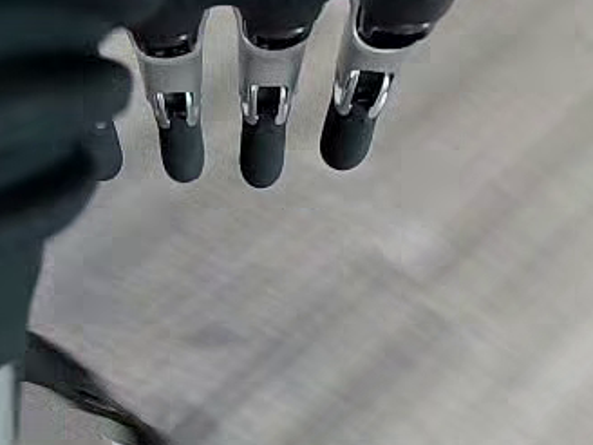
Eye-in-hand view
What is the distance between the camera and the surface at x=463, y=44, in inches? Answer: Around 25 in.
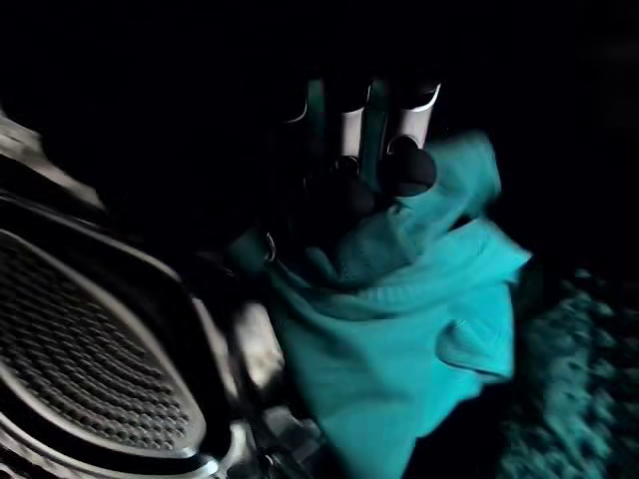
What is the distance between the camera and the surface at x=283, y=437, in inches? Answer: Around 4 in.
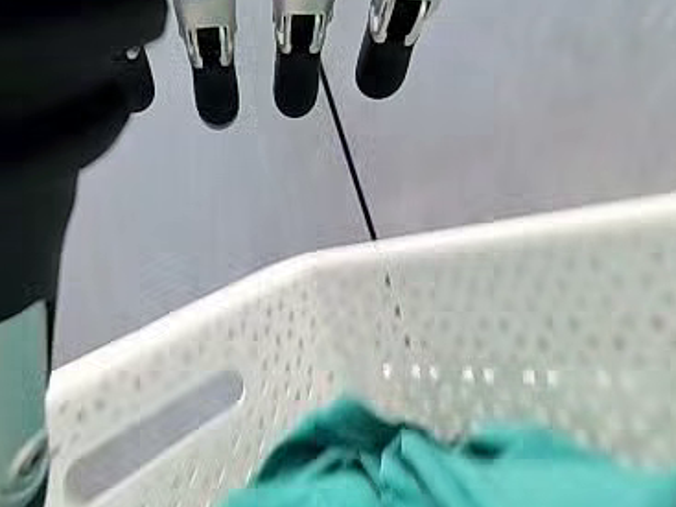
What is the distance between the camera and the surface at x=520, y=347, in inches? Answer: Around 13 in.
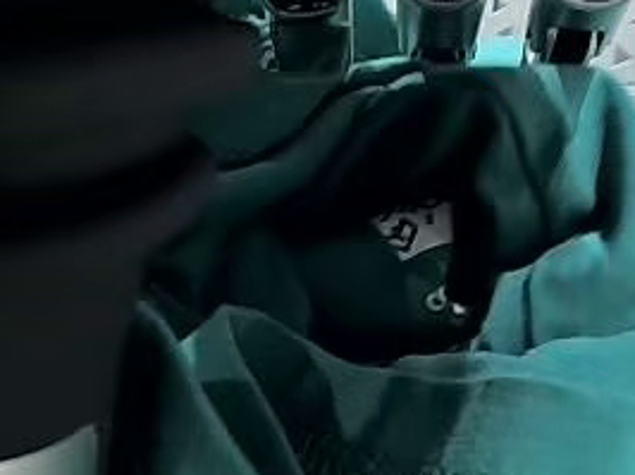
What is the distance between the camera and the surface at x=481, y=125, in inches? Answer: Around 6 in.
